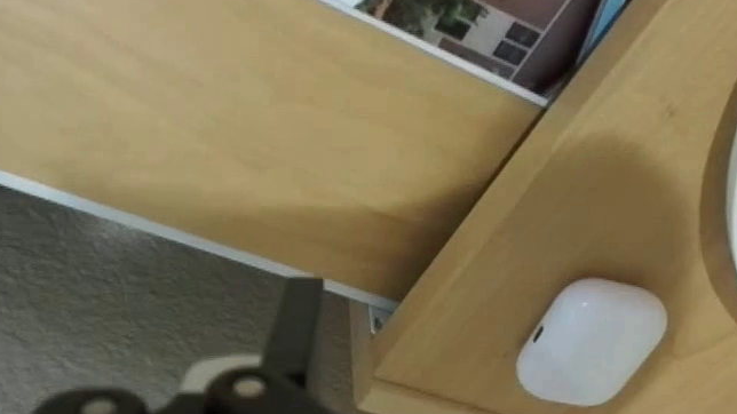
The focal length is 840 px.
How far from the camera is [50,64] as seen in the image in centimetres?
28.8

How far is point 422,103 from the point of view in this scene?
0.306 m

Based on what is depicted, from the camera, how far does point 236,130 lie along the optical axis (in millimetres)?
309

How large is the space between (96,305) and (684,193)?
0.328 metres

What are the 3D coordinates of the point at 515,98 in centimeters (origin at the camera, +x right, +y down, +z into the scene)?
(5.4, -4.0, 30.7)

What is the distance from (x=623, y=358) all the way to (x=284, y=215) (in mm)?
143

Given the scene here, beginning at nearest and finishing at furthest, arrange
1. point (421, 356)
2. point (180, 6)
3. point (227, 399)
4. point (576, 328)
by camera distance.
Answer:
1. point (227, 399)
2. point (180, 6)
3. point (576, 328)
4. point (421, 356)

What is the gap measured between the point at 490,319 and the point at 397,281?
53mm

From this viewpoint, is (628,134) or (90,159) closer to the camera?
(628,134)

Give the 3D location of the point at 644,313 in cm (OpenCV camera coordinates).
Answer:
(10.3, 4.0, 30.7)

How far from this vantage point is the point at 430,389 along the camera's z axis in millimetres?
354

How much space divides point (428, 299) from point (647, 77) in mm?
118

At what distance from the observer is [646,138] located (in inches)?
10.95

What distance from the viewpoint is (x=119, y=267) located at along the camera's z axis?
19.88 inches

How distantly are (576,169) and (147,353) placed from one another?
285 mm

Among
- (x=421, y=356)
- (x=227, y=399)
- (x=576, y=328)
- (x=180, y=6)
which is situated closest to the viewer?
(x=227, y=399)

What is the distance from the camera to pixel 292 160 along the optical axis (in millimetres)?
319

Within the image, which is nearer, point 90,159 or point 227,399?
point 227,399

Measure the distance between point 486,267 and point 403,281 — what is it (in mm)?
63

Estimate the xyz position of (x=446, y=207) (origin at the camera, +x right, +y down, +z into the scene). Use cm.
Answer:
(3.2, 0.0, 34.0)

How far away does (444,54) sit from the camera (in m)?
0.293

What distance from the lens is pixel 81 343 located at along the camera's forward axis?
0.457m

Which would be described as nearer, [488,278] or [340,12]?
[340,12]
